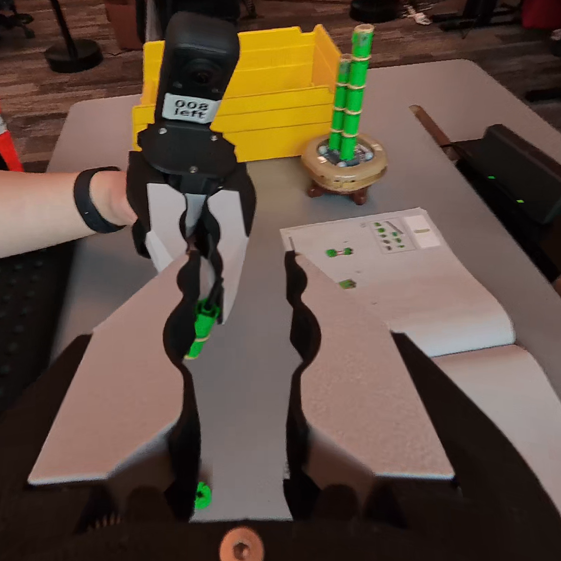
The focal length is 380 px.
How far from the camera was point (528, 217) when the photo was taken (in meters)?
0.47

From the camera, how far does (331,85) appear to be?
56.3cm

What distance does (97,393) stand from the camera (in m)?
0.07

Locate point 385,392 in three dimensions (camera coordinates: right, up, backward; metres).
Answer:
(0.021, -0.023, -0.080)

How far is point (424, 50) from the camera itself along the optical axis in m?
2.58

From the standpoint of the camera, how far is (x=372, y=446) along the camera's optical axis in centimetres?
6.9

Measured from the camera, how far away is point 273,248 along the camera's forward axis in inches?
17.31

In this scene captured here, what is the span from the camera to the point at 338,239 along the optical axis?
0.45m

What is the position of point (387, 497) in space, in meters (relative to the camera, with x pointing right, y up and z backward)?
(0.017, -0.035, -0.063)

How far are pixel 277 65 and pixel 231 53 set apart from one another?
1.523 feet

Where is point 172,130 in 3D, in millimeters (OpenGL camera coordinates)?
(-84, 115, -285)

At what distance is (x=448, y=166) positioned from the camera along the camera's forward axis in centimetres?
54.1

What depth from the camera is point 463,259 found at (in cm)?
43.1
